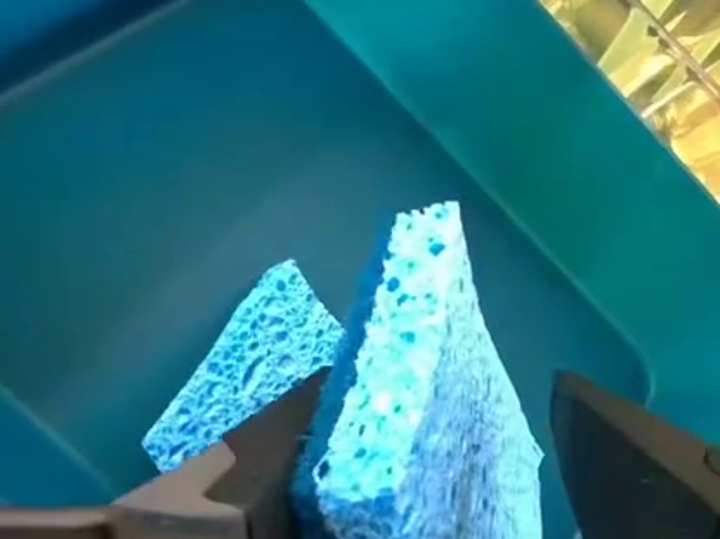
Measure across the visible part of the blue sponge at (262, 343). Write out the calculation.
True size ~ 5.8 cm
Edges: (158, 420), (320, 301)
Size in the image = sqrt((320 - 158)**2 + (420 - 301)**2) = 201 px
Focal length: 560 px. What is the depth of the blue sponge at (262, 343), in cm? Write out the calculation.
Distance = focal length * true size / size in the image = 560 * 5.8 / 201 = 16.2 cm
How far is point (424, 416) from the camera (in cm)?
7.4
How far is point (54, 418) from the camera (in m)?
0.147
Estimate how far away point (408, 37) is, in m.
0.204
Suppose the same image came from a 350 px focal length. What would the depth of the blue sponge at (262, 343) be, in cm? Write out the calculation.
Distance = focal length * true size / size in the image = 350 * 5.8 / 201 = 10.1 cm
